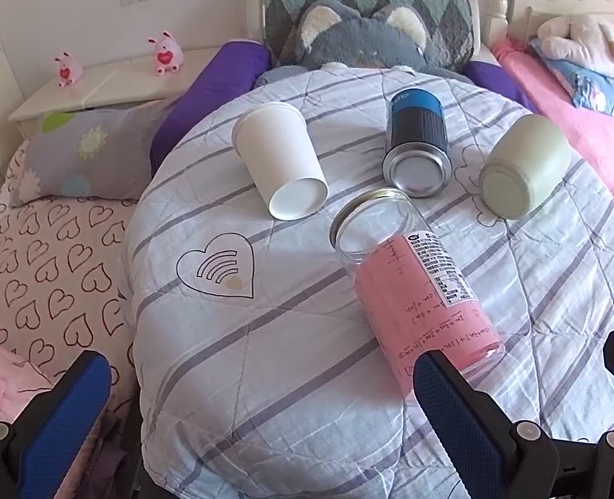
deeper object, the grey cat cushion seen at (363, 42) vs the pale green cup seen at (526, 167): grey cat cushion
depth at the striped grey quilt seen at (268, 333) (centimetres): 24.8
camera range gap the heart-print mattress seen at (31, 262) over the blue-capped metal can seen at (417, 142) (centimetres): 53.7
the surface at (213, 6) depth (centimetres): 112.8
the surface at (161, 275) camera range (centimetres): 28.0
